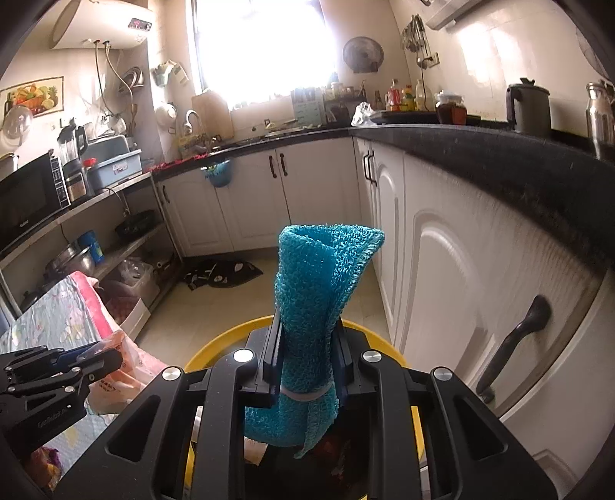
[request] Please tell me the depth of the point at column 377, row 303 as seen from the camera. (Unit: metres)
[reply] Approximately 1.011m.
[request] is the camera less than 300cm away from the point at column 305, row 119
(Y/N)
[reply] Y
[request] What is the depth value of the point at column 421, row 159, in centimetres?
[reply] Roughly 29.6cm from the viewpoint.
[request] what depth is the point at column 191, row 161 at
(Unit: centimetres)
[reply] The point at column 191, row 161 sits about 121.2cm away.
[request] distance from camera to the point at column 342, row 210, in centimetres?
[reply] 130.4cm, roughly.
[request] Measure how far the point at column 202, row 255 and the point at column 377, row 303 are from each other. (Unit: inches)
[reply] It's about 47.7in.
